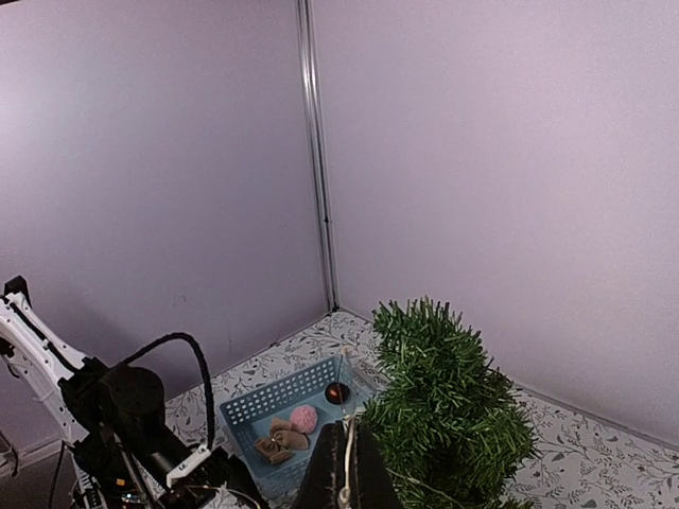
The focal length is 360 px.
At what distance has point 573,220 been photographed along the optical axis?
545mm

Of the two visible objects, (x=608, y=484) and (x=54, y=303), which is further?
(x=54, y=303)

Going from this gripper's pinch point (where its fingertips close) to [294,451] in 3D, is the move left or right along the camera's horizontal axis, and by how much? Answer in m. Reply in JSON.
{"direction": "left", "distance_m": 0.090}

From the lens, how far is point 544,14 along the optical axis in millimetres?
448

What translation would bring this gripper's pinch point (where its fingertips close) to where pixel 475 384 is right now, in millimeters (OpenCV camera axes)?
(112, 59, 183)

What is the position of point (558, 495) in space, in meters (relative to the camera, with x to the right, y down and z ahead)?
(0.368, 0.412, 0.439)

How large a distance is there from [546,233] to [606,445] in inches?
17.31

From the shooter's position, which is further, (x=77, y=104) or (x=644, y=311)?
(x=77, y=104)

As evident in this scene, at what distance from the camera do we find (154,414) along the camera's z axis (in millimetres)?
299

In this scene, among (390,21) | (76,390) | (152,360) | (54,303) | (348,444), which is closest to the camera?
(348,444)

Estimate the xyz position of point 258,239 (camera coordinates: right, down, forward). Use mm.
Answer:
(-214, -35, 918)

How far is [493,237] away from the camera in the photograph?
2.228 feet

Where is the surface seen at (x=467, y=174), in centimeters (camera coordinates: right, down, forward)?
(25.1, -15.6, 68.0)

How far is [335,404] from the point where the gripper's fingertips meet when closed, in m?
0.677

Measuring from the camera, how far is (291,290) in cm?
103.3

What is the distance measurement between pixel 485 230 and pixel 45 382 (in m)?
0.841

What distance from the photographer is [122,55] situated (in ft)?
1.868

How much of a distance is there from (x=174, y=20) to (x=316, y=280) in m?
0.811

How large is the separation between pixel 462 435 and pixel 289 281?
0.784m

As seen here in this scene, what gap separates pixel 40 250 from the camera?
549 mm

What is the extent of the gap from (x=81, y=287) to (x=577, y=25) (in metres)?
1.051

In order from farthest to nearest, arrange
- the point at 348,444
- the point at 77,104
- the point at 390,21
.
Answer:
the point at 390,21 → the point at 77,104 → the point at 348,444

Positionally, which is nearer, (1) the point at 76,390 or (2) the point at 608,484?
(1) the point at 76,390

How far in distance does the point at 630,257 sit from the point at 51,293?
1.098m

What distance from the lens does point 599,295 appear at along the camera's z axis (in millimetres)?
539

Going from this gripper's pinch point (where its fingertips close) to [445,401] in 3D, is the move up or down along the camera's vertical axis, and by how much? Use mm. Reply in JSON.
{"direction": "down", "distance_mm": 73}

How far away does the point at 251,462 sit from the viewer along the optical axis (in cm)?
58.3
